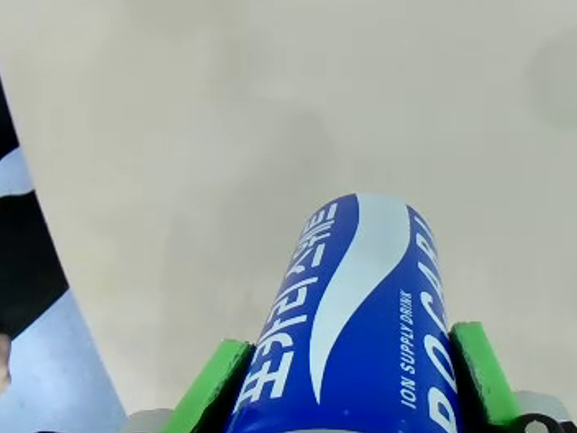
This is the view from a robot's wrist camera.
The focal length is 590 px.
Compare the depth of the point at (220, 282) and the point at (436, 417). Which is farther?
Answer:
The point at (220, 282)
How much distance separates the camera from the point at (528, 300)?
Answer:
Around 348 millimeters
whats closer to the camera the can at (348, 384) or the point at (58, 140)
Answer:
The can at (348, 384)
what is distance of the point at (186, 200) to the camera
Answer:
Around 387 millimeters
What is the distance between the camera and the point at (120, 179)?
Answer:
Around 395 millimeters
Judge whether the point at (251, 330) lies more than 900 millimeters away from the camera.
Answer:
No
